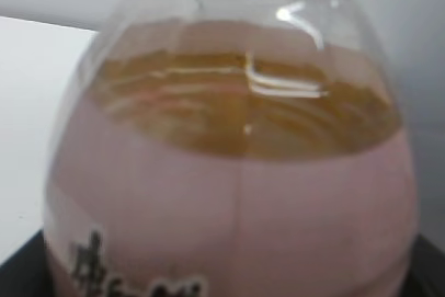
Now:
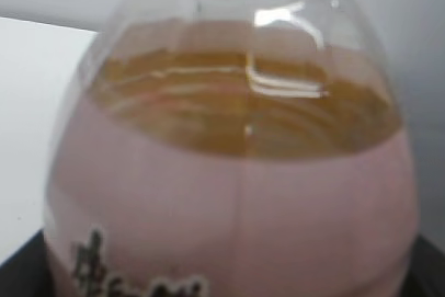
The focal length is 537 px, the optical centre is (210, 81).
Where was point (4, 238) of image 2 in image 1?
[4, 237]
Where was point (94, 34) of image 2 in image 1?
[95, 34]
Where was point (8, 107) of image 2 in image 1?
[8, 107]
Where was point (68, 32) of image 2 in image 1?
[69, 32]
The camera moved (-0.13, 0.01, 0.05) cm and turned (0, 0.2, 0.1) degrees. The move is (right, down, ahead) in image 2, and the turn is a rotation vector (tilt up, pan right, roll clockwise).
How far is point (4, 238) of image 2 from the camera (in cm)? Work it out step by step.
Same point in image 1: (4, 237)
Lens distortion: small
Without the rotation = (4, 237) rotated by (0, -0.2, -0.1) degrees = (2, 238)
Disparity in x = 2 - 4 = -2 px, too small to triangulate
Depth ≈ 28.5 cm
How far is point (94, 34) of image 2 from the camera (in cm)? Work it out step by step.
Same point in image 1: (95, 34)
Lens distortion: small
Without the rotation = (95, 34) rotated by (0, -0.2, -0.1) degrees = (93, 34)
Disparity in x = 93 - 94 = -1 px, too small to triangulate
Depth ≈ 59.6 cm
